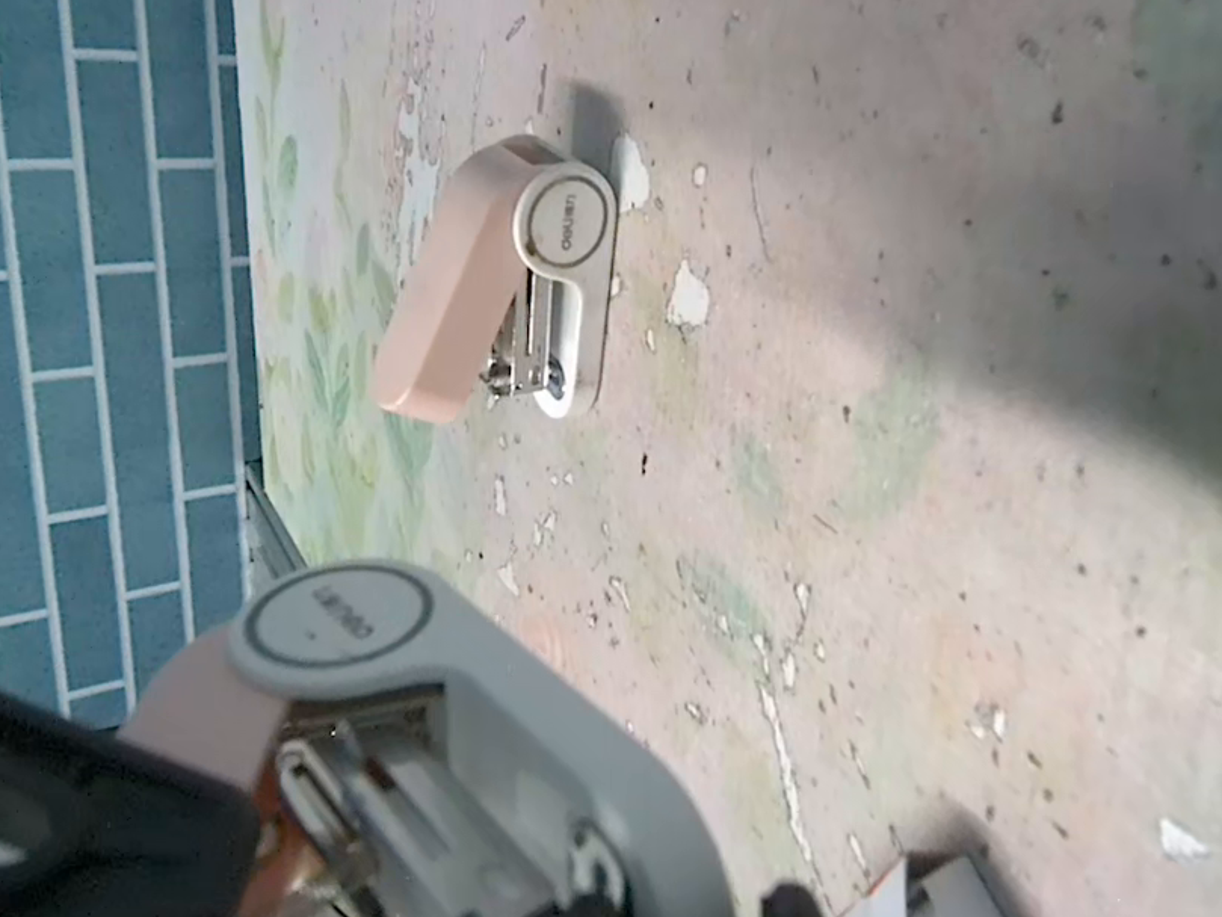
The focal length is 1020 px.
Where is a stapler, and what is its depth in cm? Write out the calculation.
Position in the image: (503, 298)
Opposite edges: (484, 382), (514, 136)
Size in pixels = √((514 − 484)² + (382 − 136)²) = 248 px
Actual size ≈ 5.9 cm
Distance from the camera = focal length × actual size / size in pixels = 1020 × 5.9 / 248 = 24.3 cm
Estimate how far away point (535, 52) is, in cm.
27.1
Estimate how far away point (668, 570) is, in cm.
23.9
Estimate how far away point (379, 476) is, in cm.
44.2
